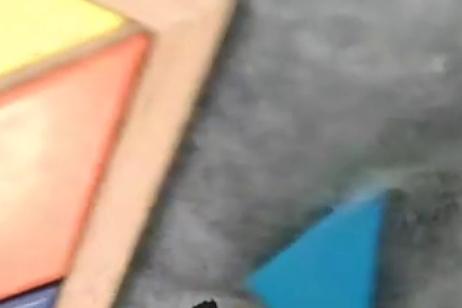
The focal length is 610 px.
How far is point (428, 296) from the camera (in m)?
0.130
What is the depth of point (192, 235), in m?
0.126
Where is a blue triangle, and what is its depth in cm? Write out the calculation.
Pixel: (330, 289)
Opposite edges: (251, 272), (374, 291)
Span in the image = √((374 − 251)² + (291 − 272)²) = 124 px
Physical span ≈ 2.4 cm
Distance = focal length × physical span / span in the image = 610 × 2.4 / 124 = 11.8 cm
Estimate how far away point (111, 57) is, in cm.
10.3
